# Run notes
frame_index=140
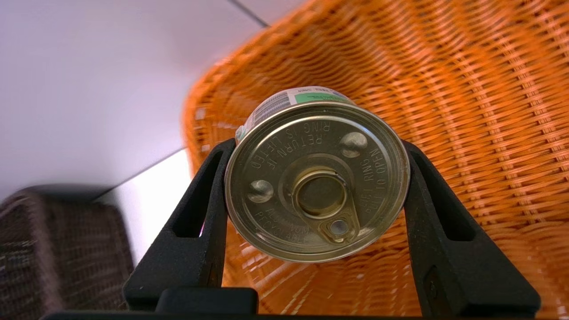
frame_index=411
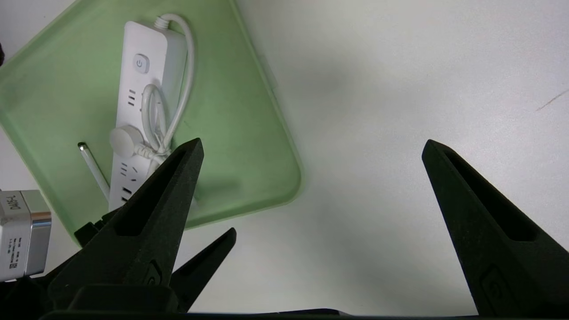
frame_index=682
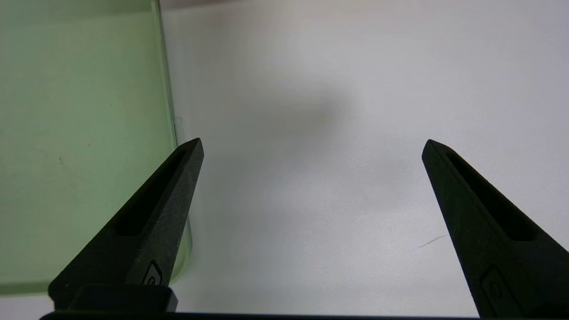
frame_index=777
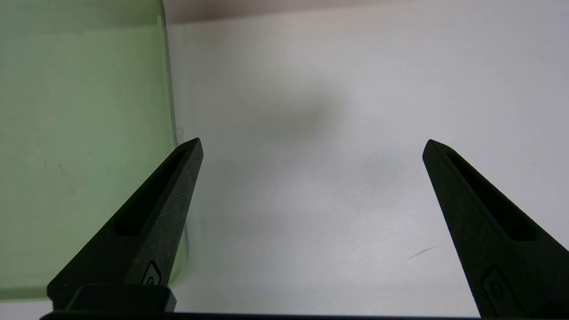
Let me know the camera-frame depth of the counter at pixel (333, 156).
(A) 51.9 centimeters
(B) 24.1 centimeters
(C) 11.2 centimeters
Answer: (B) 24.1 centimeters
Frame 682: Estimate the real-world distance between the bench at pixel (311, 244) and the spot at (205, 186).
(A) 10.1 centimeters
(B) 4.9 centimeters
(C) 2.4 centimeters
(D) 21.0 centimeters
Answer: (A) 10.1 centimeters
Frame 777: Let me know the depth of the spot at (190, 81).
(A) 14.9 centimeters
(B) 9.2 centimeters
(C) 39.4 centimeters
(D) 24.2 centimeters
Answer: (D) 24.2 centimeters
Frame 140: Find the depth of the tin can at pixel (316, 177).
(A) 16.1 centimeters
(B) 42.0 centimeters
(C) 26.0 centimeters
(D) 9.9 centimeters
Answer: (D) 9.9 centimeters
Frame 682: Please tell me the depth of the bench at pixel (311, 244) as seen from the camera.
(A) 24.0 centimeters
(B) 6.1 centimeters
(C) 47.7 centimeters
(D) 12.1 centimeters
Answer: (A) 24.0 centimeters
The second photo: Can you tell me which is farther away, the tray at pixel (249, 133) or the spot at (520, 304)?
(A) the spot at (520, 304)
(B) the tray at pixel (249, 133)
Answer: (B) the tray at pixel (249, 133)
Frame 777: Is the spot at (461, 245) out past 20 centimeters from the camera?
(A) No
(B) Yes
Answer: (A) No
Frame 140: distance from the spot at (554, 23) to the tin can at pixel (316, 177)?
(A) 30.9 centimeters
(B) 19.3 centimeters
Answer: (B) 19.3 centimeters
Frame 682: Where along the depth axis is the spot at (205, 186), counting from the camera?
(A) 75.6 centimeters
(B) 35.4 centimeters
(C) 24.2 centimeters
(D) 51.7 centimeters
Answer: (C) 24.2 centimeters
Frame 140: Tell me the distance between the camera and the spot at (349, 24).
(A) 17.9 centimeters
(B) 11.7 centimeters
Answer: (A) 17.9 centimeters
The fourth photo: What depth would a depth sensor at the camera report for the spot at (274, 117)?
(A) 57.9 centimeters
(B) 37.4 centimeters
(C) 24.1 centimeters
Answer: (C) 24.1 centimeters
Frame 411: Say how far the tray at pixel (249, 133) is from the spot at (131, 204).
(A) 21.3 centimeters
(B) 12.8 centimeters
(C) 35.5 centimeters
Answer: (A) 21.3 centimeters
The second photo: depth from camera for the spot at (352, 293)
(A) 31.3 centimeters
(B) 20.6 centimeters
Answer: (A) 31.3 centimeters
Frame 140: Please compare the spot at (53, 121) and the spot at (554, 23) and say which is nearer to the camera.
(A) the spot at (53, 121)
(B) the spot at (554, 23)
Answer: (B) the spot at (554, 23)
